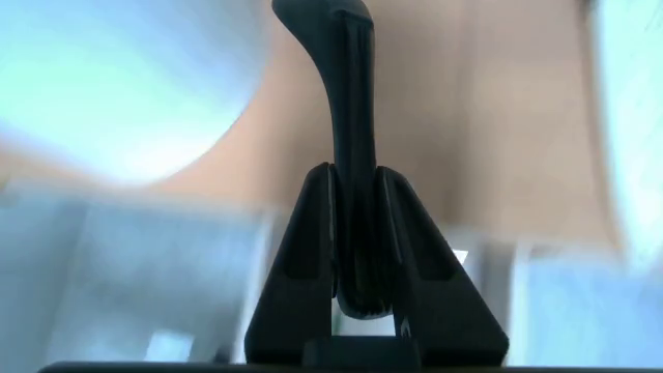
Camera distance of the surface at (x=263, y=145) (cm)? It's about 24.0 centimetres away.
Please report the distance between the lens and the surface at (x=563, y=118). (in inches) The camera is 8.4 inches from the surface at (x=563, y=118).
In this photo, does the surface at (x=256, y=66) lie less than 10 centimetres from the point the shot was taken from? Nope.
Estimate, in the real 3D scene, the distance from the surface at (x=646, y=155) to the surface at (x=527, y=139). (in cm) 6.1 centimetres
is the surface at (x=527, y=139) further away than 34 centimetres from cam Nope.
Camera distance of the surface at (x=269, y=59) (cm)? About 24.6 centimetres from the camera.
